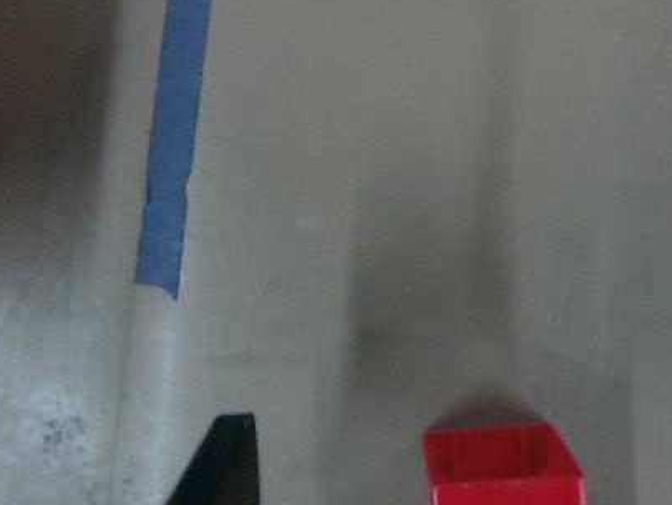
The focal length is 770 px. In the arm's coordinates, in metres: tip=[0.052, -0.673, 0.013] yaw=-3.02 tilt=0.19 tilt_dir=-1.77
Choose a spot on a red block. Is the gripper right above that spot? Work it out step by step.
Red block: pixel (506, 482)
Going straight down, the gripper lands at: (476, 400)
Error right in the picture ≈ 0.003 m
Error up in the picture ≈ -0.008 m
Picture right, in the arm's axes = (cos(yaw), sin(yaw)) = (cos(-3.02), sin(-3.02)) = (-0.993, -0.121)
Picture up, in the arm's axes = (-sin(yaw), cos(yaw)) = (0.121, -0.993)
Move = error right · picture right + error up · picture up = 0.003 · (-0.993, -0.121) + (-0.008) · (0.121, -0.993) = (-0.004, 0.008) m
Target = tip + move = (0.052, -0.673) + (-0.004, 0.008) = (0.048, -0.665) m
Length of the move = √((-0.004)² + 0.008²) = 0.009 m
Lined up (within 0.02 m)? 0.009 < 0.02, so yes
